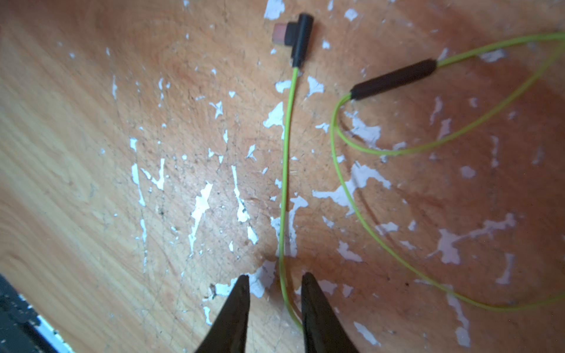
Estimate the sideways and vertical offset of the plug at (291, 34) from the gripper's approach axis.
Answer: Go 0.01 metres right and 0.10 metres up.
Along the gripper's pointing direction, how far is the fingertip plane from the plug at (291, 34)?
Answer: 0.05 metres from the fingertips.
